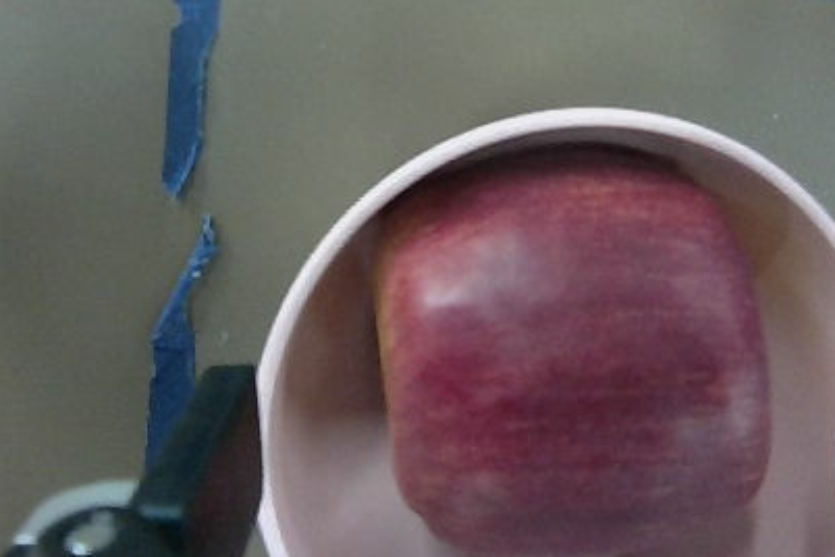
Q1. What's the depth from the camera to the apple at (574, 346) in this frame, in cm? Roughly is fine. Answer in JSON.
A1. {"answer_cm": 17}

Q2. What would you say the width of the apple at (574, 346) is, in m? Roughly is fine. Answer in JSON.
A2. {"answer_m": 0.07}

